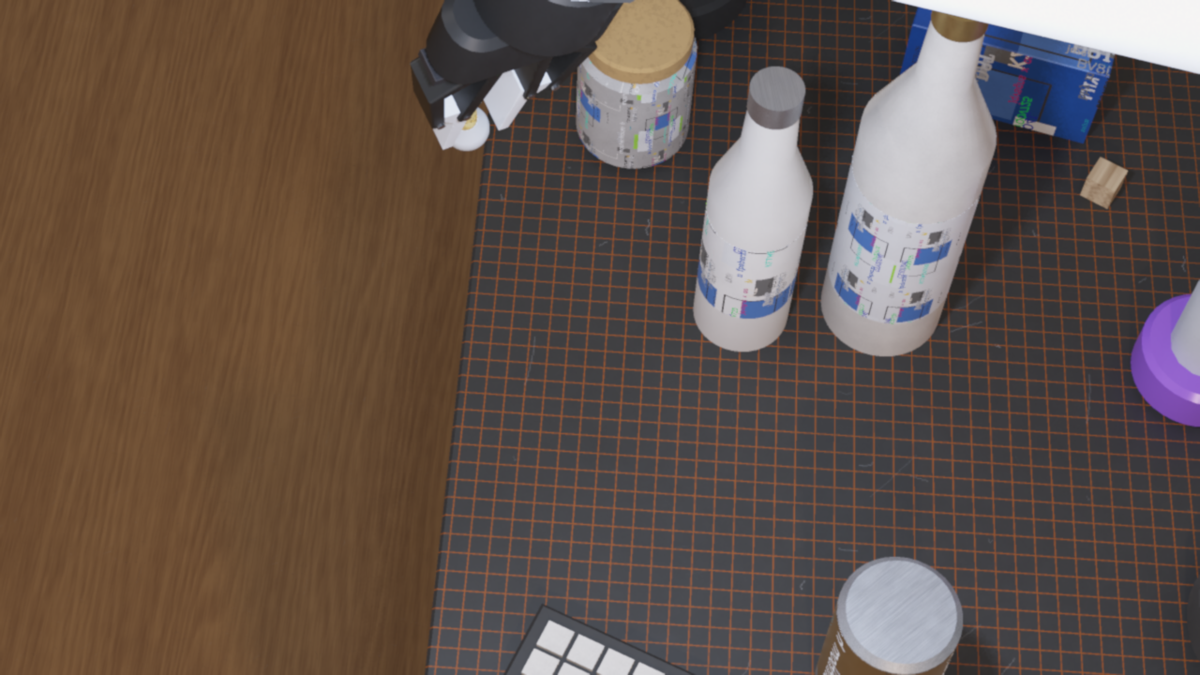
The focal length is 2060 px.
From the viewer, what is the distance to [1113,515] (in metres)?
1.244

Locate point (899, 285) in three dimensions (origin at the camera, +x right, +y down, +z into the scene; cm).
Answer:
(17.7, -3.1, 122.3)

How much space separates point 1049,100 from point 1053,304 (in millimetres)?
140

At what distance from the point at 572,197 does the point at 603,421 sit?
0.167 meters

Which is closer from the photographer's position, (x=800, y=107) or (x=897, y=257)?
(x=800, y=107)

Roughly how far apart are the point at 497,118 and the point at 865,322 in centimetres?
28.9

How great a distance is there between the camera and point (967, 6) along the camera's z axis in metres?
0.821

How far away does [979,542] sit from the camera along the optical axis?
1.232 m

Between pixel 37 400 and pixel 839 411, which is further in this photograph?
pixel 37 400

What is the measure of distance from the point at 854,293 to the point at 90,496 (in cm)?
124.5

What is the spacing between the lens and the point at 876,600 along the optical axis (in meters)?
1.079

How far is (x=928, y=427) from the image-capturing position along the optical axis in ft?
4.169

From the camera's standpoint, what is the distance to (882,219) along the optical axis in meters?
1.175

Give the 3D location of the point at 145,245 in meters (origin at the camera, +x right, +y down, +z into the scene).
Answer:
(-0.532, -0.108, 2.420)

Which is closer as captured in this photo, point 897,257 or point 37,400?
point 897,257

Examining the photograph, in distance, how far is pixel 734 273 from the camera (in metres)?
1.220

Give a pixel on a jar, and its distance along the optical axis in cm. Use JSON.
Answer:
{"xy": [638, 85], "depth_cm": 128.6}

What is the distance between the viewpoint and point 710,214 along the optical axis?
119.9 cm
